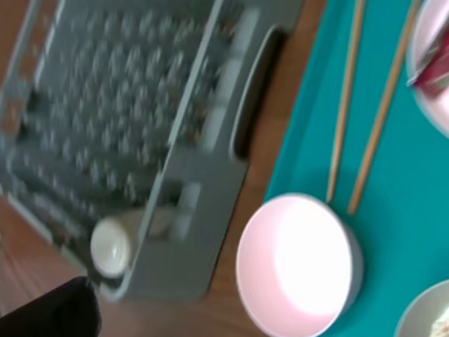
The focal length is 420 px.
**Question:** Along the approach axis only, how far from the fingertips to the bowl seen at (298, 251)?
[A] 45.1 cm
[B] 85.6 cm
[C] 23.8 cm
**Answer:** [C] 23.8 cm

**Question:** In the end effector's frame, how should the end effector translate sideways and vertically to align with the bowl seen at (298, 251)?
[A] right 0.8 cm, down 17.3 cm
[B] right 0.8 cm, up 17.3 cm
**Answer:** [A] right 0.8 cm, down 17.3 cm

